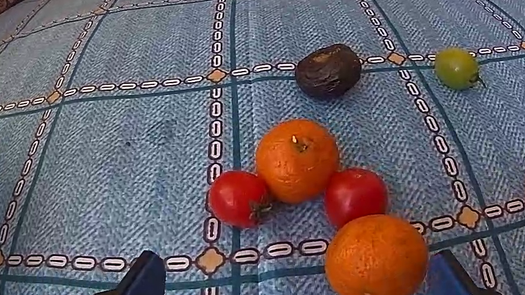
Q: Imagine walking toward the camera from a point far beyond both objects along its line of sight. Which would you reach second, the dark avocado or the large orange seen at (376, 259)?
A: The large orange
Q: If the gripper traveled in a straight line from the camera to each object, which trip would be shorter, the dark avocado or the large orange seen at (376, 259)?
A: The large orange
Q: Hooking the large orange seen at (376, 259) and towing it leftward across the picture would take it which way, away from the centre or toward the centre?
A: Toward the centre
